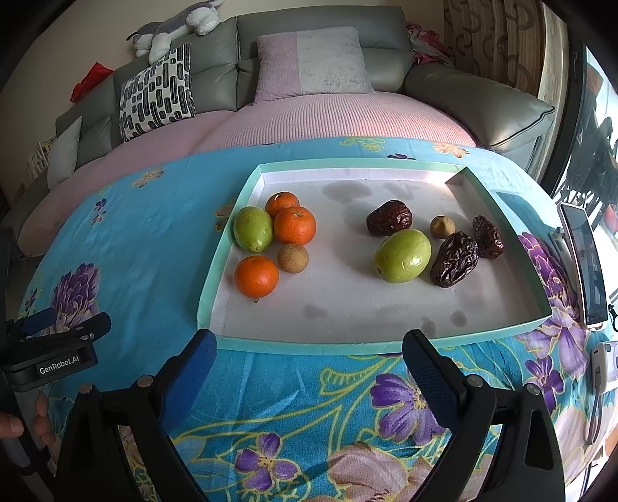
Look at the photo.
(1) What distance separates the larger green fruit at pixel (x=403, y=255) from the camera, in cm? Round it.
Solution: 17 centimetres
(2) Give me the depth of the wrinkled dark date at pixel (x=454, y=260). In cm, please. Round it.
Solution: 17 centimetres
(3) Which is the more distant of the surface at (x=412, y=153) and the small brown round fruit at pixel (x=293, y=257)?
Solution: the surface at (x=412, y=153)
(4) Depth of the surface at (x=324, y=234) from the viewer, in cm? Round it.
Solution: 23 centimetres
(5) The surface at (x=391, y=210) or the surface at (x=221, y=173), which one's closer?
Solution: the surface at (x=391, y=210)
